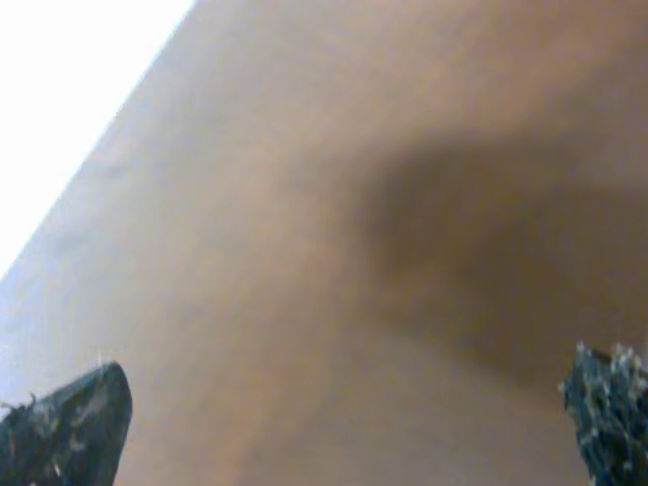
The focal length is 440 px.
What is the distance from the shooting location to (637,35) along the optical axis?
5.98 inches

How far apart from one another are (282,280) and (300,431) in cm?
7.1

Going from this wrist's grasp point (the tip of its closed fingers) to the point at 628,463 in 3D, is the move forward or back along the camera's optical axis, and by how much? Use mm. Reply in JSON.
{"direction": "back", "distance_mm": 28}

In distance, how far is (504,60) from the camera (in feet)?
0.59

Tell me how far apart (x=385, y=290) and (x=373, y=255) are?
1.7cm

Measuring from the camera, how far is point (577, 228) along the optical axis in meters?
0.15

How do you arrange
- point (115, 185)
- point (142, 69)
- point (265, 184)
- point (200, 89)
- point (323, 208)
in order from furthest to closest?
point (142, 69) > point (115, 185) > point (200, 89) > point (265, 184) > point (323, 208)

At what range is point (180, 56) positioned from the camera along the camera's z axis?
13.79 inches

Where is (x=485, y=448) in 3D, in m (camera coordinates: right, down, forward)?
(0.055, 0.070, 0.146)

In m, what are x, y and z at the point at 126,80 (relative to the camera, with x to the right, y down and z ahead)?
(-0.173, -0.143, 0.386)

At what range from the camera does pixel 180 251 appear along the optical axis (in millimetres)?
280

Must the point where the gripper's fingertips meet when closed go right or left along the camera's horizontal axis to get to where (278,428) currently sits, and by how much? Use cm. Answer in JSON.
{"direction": "left", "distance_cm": 2.3}

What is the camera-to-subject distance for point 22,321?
1.286ft

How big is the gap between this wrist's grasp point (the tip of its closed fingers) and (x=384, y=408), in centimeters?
8.5

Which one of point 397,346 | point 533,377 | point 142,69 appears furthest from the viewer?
point 142,69

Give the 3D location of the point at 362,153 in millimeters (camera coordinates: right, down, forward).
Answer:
(19, -44, 213)

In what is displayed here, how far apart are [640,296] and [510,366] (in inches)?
1.80

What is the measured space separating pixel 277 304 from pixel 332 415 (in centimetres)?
6.1

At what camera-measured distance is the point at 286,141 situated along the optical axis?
9.76 inches

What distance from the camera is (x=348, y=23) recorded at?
0.24 meters

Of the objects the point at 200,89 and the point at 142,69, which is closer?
the point at 200,89

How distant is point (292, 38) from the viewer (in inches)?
10.66

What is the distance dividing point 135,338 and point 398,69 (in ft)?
0.74

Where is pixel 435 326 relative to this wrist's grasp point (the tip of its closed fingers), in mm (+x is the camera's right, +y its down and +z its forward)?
(41, -2, 73)

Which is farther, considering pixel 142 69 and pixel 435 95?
pixel 142 69

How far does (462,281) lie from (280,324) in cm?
9.2

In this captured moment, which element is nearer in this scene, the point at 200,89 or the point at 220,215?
the point at 220,215
